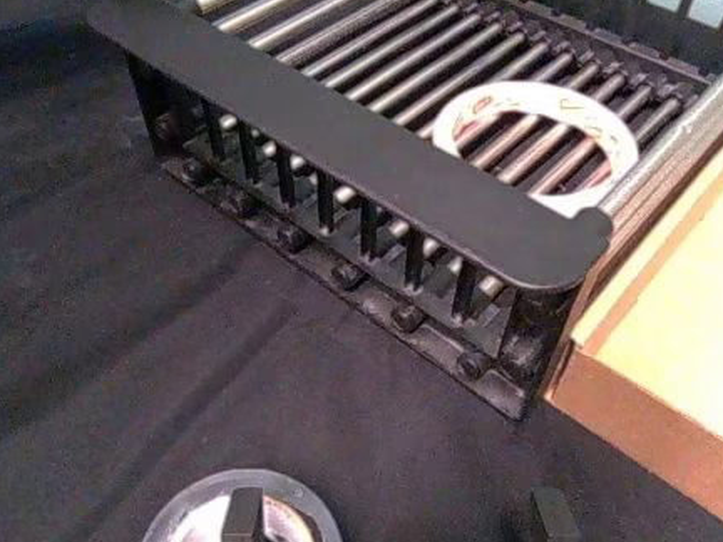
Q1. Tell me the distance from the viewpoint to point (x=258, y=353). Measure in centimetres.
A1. 25.6cm

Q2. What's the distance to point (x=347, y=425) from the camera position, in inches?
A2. 9.2in

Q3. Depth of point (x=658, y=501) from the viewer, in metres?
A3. 0.214m

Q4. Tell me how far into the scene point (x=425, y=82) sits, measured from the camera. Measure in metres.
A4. 0.359m

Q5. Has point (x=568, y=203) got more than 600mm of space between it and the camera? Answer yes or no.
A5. no

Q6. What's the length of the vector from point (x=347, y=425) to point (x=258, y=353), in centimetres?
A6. 4.7cm

